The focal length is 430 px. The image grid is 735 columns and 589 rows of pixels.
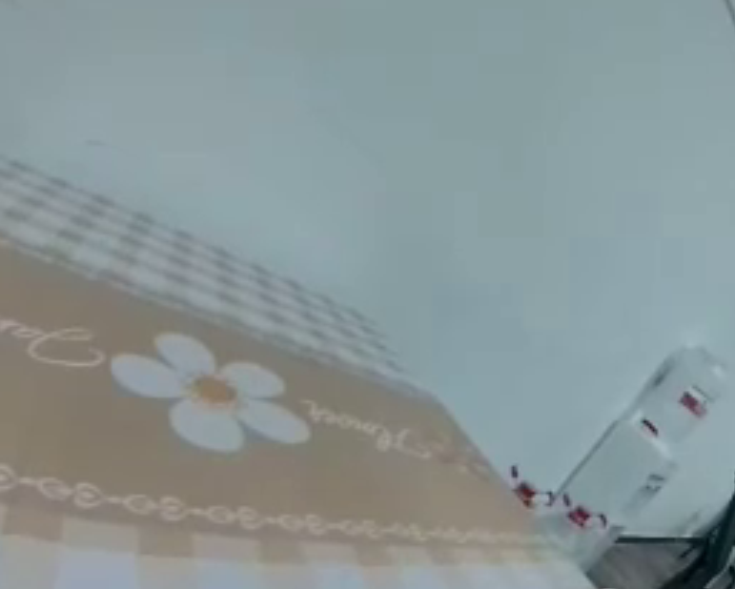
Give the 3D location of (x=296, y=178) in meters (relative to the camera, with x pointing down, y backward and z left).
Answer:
(-0.226, -0.905, 0.142)

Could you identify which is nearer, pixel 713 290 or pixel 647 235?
pixel 647 235

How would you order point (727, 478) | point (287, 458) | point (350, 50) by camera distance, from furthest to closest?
point (727, 478), point (350, 50), point (287, 458)

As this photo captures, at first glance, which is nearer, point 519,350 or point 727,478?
point 519,350

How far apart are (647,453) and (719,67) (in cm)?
149.7

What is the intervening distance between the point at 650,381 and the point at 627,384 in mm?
156

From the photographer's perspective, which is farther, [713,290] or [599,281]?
[713,290]

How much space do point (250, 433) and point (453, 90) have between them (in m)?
0.833

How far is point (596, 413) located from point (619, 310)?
0.485 m

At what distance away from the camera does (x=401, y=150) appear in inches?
37.47

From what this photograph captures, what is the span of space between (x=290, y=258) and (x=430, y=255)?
0.325 m

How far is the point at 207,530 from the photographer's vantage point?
249 mm

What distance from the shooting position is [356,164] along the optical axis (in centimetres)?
93.2

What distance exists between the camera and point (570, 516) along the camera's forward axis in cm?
124.0

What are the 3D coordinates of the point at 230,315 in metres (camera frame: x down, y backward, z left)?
(0.023, -0.588, 0.177)

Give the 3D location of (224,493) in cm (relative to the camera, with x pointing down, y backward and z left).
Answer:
(13.0, -28.8, 10.5)

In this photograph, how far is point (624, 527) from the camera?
4.817 feet

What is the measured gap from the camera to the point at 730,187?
128.5 cm

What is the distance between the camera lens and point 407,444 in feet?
1.635

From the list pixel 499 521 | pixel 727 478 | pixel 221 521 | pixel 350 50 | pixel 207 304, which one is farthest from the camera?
pixel 727 478

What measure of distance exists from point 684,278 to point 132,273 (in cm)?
170.9

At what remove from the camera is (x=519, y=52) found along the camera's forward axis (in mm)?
934

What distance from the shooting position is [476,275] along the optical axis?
1.128 meters
